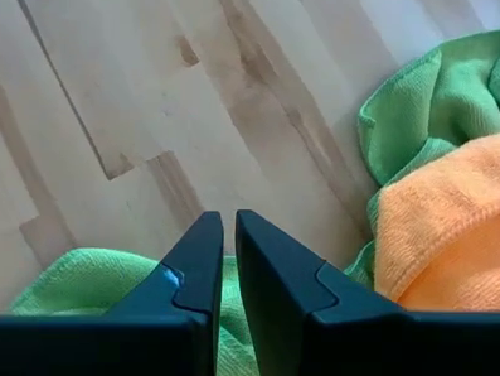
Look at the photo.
> quick check: the green towel at (454, 100) left or right of the tool tip
A) left
B) right
B) right
> does the gripper need to shift left to line up with the orange towel at (490, 223)
A) Yes
B) No
B) No
> How far forward along the gripper's pointing direction does the orange towel at (490, 223) sit relative to the gripper's fingertips?
A) 10 millimetres
B) 89 millimetres
C) 43 millimetres
D) 20 millimetres
B) 89 millimetres
